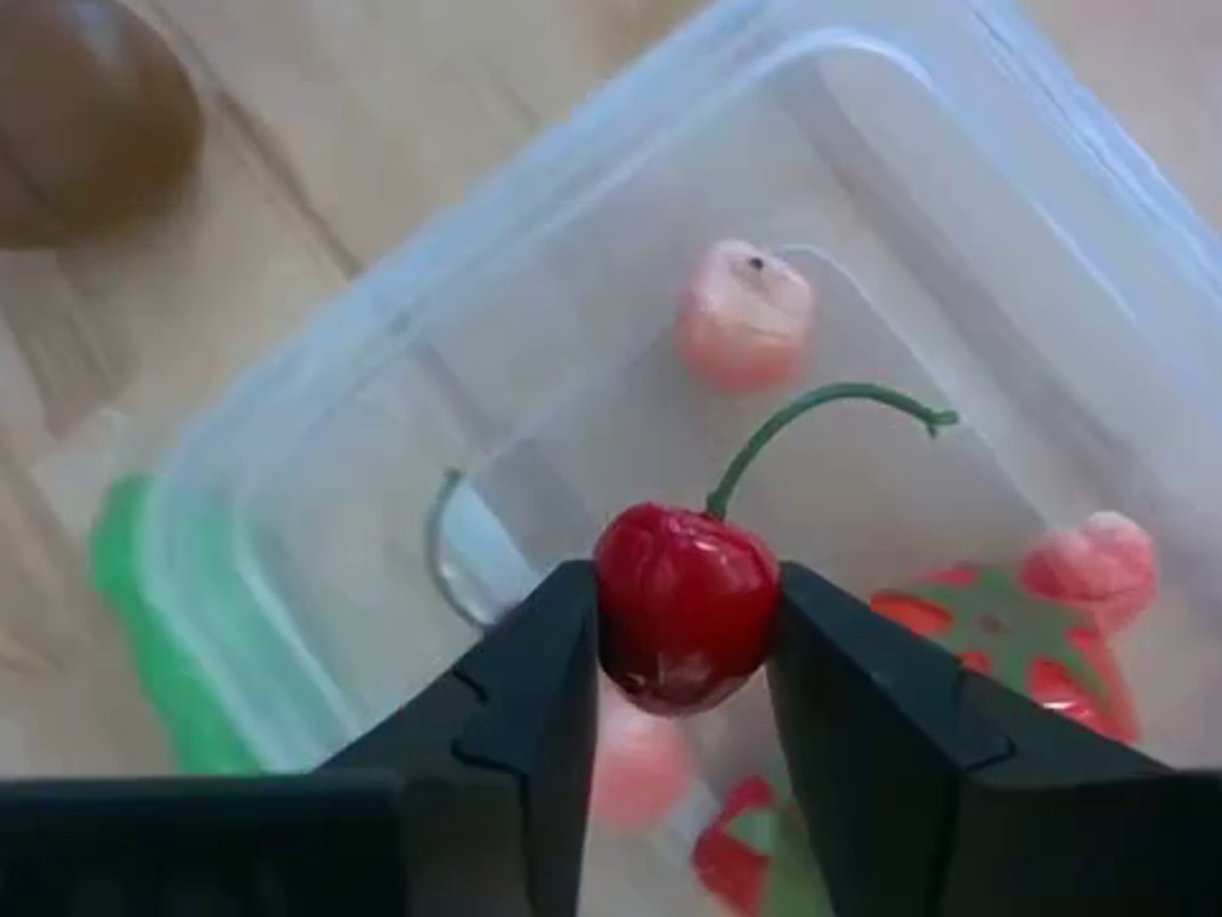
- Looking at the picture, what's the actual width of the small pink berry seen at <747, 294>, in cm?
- About 3.1 cm across.
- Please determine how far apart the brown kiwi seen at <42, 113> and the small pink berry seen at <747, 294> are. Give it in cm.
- About 15.8 cm, straight-line.
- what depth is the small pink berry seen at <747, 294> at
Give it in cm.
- I'd estimate 18.9 cm.
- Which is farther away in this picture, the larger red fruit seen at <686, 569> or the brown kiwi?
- The brown kiwi lies farther out.
